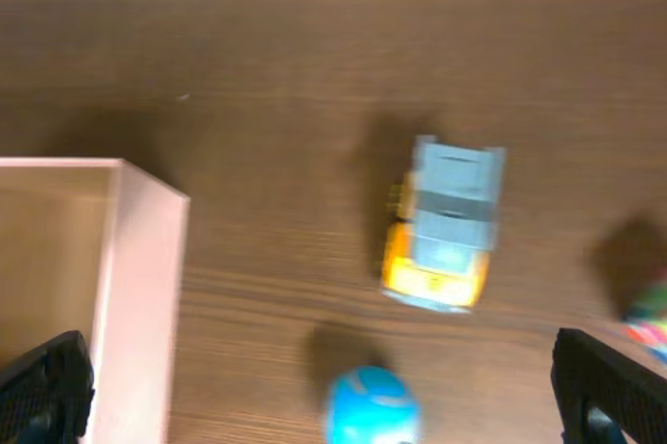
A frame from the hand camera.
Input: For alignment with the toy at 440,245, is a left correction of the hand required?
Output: No.
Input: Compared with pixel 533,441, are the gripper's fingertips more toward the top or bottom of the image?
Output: Top.
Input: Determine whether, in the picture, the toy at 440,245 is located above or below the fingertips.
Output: Above.
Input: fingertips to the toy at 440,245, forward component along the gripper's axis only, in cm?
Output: 16.2 cm.
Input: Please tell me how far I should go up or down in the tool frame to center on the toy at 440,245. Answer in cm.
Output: 7.2 cm down.
